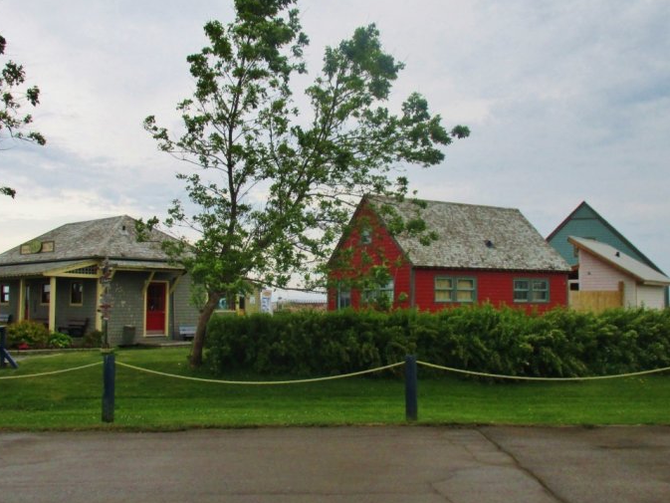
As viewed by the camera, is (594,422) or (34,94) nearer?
(594,422)

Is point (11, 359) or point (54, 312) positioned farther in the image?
point (54, 312)

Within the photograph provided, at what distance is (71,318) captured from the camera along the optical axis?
28.0m

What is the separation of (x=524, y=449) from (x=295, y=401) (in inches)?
223

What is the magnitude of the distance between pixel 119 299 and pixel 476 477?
72.8 feet

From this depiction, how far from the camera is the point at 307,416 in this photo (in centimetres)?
1123

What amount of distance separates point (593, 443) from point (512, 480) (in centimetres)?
250

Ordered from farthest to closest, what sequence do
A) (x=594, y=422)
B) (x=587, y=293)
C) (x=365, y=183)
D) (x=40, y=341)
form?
(x=587, y=293) > (x=40, y=341) > (x=365, y=183) > (x=594, y=422)

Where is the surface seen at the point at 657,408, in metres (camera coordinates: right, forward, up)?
(5.85, 12.77, -2.85)

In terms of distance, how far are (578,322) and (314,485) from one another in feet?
39.5

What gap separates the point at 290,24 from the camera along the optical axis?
16.3 meters

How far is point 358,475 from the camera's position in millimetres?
7408

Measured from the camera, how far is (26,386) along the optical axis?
583 inches

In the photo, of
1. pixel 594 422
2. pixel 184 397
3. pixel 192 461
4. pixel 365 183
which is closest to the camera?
pixel 192 461

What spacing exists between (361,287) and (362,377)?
209 centimetres

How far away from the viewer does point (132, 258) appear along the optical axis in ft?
92.8

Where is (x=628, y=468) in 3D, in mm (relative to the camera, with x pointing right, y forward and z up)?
(3268, 7829, -2415)

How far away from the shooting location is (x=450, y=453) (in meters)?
8.56

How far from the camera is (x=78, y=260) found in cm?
2773

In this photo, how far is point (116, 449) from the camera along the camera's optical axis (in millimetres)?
8804

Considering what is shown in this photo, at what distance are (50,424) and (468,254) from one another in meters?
23.9

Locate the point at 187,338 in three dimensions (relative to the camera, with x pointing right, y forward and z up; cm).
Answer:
(-619, 2922, -364)

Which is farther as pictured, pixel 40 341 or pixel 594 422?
pixel 40 341
